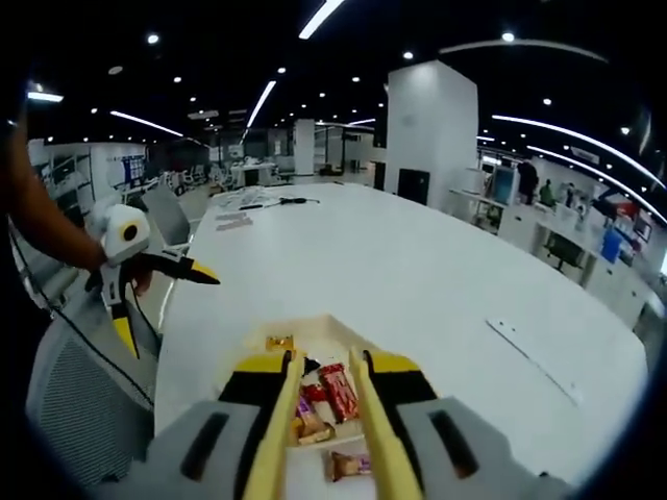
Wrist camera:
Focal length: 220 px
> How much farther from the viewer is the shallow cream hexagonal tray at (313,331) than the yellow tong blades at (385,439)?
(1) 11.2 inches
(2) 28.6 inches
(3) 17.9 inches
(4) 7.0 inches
(1) 11.2 inches
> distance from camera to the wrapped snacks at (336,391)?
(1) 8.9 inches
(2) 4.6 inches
(1) 8.9 inches
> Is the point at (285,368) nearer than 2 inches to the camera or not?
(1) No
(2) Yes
(1) No
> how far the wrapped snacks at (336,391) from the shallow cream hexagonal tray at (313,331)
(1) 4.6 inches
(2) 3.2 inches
(1) 4.6 inches
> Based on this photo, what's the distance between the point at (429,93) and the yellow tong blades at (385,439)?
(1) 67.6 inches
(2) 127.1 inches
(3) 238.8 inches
(2) 127.1 inches
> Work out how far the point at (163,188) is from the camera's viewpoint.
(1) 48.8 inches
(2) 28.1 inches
(1) 48.8 inches
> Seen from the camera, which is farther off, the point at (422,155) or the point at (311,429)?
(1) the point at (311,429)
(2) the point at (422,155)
(2) the point at (422,155)
